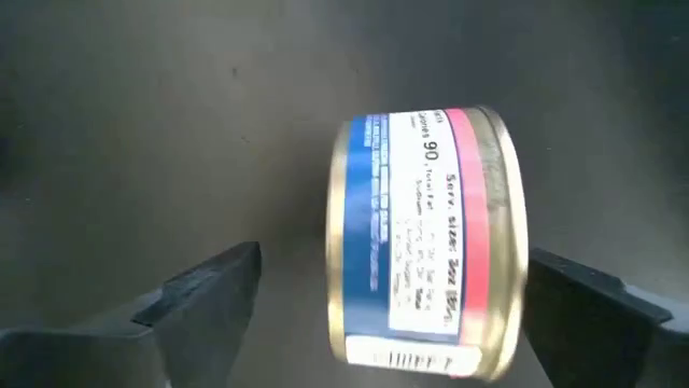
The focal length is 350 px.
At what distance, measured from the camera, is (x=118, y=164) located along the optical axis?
15.8 centimetres

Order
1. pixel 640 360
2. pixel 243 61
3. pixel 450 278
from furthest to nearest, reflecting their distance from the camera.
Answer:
pixel 243 61 → pixel 450 278 → pixel 640 360

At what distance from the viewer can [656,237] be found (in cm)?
16.1

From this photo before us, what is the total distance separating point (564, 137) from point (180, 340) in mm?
168

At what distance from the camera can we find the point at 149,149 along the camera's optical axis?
0.16 meters

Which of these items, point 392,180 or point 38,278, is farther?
point 38,278

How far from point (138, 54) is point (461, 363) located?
0.18 m

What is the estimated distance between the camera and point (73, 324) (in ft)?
0.54

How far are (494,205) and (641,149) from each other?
0.422 ft

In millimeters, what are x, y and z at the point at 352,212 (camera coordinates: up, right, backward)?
(-4, 1, -84)

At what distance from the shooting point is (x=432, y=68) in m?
0.15

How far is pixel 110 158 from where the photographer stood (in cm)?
15.8

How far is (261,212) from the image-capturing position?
160 millimetres

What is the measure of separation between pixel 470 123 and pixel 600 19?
4.58 inches

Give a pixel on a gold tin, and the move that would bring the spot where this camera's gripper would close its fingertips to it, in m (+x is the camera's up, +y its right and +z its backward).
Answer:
(432, 243), offset (0.007, 0.009, 0.028)

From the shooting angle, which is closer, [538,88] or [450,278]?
[450,278]

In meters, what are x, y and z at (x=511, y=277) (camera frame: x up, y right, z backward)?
(-0.019, 0.037, -0.080)

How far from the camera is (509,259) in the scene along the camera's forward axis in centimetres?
7.9
